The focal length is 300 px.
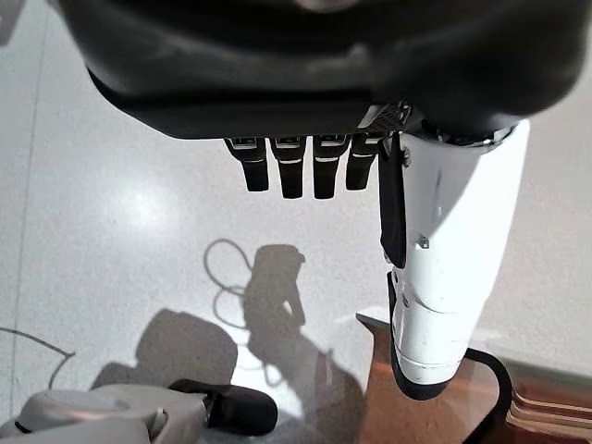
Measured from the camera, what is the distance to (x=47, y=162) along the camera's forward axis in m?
0.623

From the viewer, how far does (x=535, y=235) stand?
702 mm

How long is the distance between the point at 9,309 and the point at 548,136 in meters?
1.265

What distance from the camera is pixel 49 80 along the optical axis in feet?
2.292

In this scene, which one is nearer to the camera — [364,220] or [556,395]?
[556,395]

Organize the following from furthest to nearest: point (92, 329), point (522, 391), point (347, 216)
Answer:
point (347, 216) → point (92, 329) → point (522, 391)

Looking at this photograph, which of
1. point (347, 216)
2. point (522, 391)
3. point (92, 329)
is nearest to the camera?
point (522, 391)

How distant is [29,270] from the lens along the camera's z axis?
0.539m

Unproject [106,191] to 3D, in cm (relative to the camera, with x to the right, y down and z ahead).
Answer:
(-41.0, -5.4, 61.7)

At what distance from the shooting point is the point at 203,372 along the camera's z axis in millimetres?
515

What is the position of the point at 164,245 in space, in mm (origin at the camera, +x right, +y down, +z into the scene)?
(-279, 56, 589)

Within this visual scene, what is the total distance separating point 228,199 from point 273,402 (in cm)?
39.6

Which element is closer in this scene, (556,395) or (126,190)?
(556,395)

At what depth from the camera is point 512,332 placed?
0.614m

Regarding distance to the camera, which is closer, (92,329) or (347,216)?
(92,329)

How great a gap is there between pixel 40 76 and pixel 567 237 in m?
1.300

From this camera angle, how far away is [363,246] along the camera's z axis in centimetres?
66.0

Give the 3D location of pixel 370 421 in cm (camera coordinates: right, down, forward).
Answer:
(11.2, 35.6, 52.3)

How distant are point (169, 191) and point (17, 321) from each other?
0.336 m

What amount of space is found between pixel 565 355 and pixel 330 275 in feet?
1.663

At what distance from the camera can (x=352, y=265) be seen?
25.17 inches

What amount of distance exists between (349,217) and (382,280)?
15.5 cm

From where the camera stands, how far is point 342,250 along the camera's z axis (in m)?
0.649
